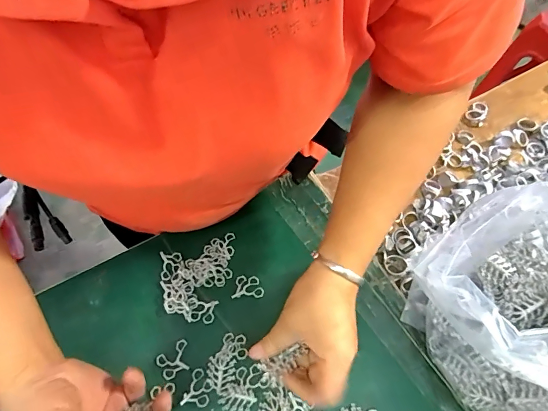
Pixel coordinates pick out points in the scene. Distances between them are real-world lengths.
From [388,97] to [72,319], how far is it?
1.295 ft

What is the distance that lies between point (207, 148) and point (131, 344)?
0.27m

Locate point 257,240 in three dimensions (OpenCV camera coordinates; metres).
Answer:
(-0.020, 0.042, 0.456)

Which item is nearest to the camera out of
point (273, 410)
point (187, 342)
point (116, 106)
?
point (116, 106)

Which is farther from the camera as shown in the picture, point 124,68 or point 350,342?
point 350,342

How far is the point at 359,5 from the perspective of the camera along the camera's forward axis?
181 mm

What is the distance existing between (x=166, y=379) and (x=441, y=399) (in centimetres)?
27.7

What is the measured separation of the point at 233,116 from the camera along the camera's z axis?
215 mm

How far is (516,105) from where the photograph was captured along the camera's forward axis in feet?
1.91

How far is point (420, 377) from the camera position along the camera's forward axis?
15.00 inches

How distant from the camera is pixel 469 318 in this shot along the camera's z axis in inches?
11.06

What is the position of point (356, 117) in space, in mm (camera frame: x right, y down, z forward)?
(73, -79, 331)

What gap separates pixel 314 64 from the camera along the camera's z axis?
19.7 centimetres

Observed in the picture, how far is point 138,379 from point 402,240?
327mm

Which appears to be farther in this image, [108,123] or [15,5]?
[108,123]

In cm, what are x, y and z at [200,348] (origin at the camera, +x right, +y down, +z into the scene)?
(-7.8, 15.1, 39.5)

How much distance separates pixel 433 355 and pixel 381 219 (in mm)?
160

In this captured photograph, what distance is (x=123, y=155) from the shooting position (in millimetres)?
228

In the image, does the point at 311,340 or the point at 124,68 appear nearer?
the point at 124,68

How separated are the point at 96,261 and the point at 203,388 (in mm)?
929

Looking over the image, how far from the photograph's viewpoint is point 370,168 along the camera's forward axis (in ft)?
1.02

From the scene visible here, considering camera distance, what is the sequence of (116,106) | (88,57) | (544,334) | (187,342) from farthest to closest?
(187,342)
(544,334)
(116,106)
(88,57)

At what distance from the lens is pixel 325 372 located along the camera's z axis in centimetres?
30.0
